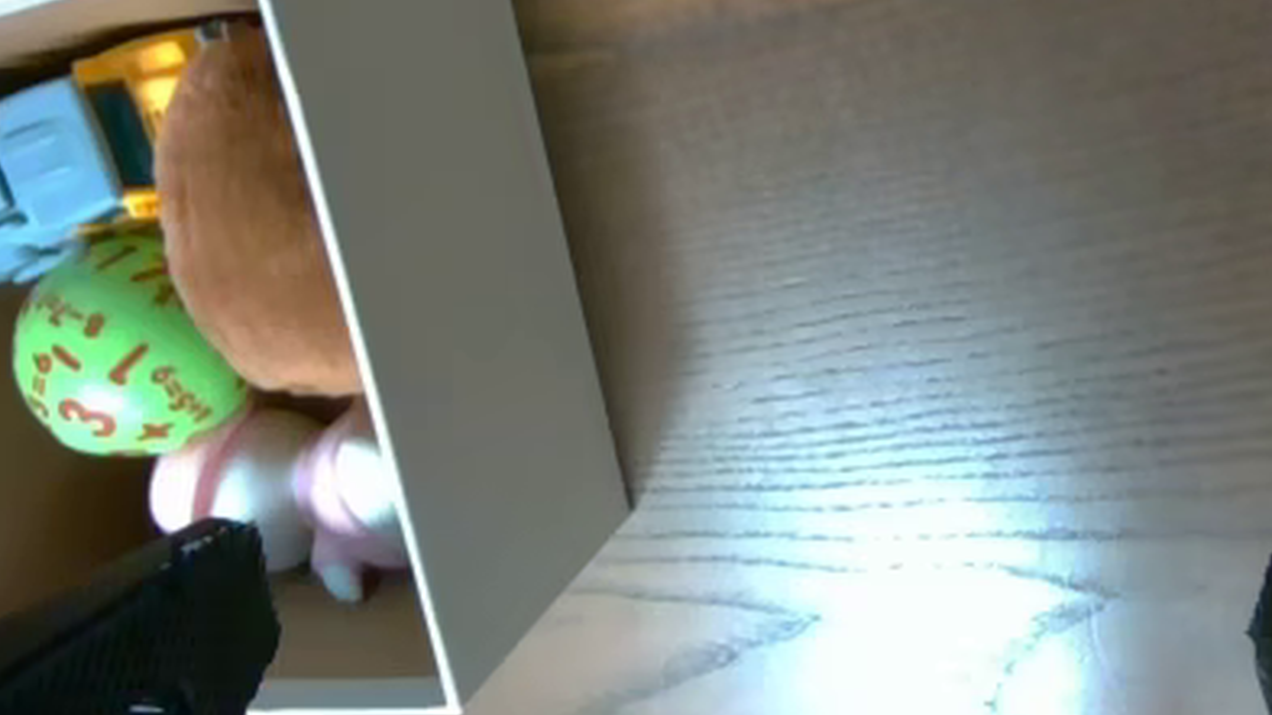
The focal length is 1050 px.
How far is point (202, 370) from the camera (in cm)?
30.9
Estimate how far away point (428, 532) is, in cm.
24.5
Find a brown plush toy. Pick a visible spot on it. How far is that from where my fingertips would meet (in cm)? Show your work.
Where the fingertips would meet: pixel (752, 617), depth: about 9.5 cm
Brown plush toy: pixel (250, 263), depth: about 25.6 cm
Ahead = object depth - fingertip depth = 25.6 - 9.5 = 16.1 cm
Right of the fingertips: about -12.3 cm
Down from the fingertips: about -2.7 cm
Straight-line distance = sqrt(ahead^2 + right^2 + down^2) = sqrt(16.1^2 + (-12.3)^2 + (-2.7)^2) = 20.4 cm
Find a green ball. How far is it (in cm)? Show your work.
Position in the image: (127, 383)
Edge pixels: (60, 265), (169, 449)
Size in pixels = sqrt((169 - 60)^2 + (449 - 265)^2) = 214 px
True size: about 6.2 cm
Depth = focal length * true size / size in pixels = 1050 * 6.2 / 214 = 30.4 cm
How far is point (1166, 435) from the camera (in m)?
0.288
